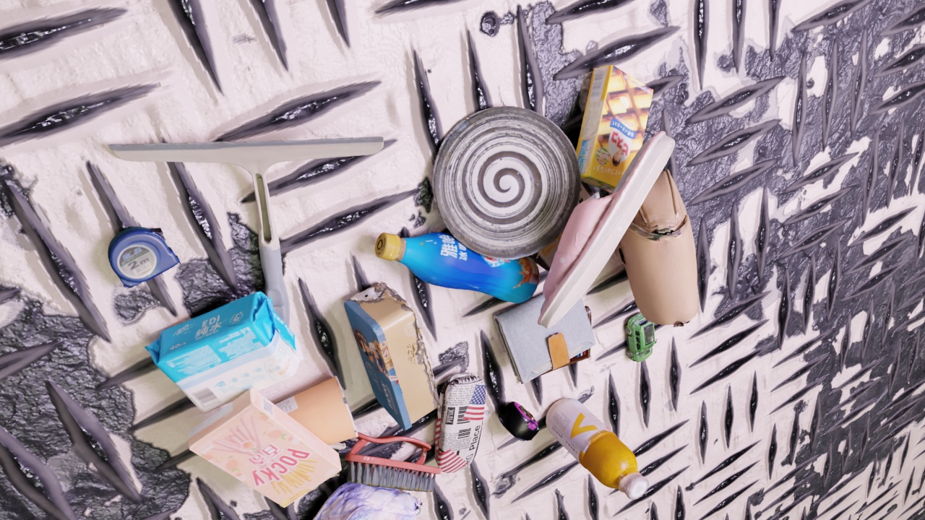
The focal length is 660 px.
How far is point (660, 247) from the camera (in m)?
0.854
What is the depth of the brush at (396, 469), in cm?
88.4
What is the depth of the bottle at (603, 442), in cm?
98.5
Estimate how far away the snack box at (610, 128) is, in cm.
82.3
